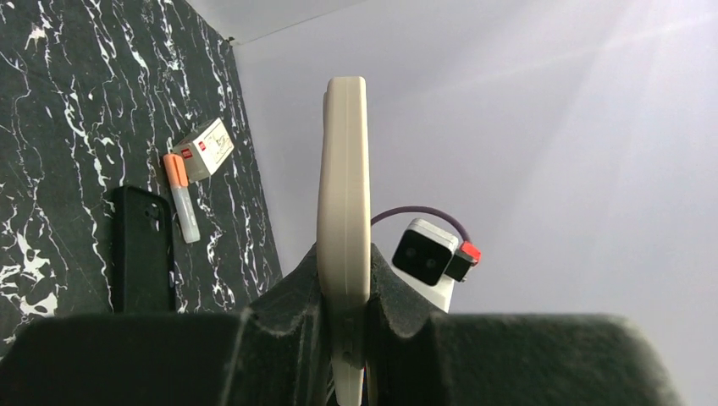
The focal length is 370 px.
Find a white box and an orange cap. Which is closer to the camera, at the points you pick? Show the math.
White box: at (205, 147), depth ≈ 51.3 cm
Orange cap: at (173, 160), depth ≈ 46.5 cm
Comparison: 46.5 < 51.3
Closer to the camera: orange cap
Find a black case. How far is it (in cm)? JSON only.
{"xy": [143, 255], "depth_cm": 38.8}
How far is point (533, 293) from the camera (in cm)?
71.0
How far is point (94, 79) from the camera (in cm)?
38.7
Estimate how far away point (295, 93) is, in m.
0.81
